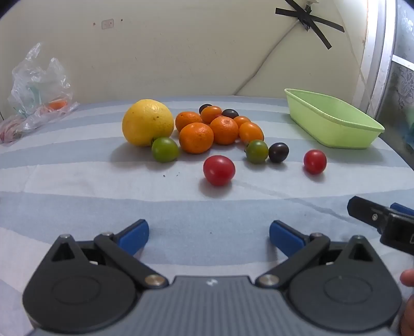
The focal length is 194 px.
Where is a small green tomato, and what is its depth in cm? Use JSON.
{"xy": [164, 149], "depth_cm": 20.4}
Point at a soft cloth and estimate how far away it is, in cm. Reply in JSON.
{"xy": [77, 181], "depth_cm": 18.7}
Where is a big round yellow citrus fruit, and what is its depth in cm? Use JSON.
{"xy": [147, 122], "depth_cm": 20.5}
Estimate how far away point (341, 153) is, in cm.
25.5
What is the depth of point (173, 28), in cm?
34.6
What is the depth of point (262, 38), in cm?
37.7
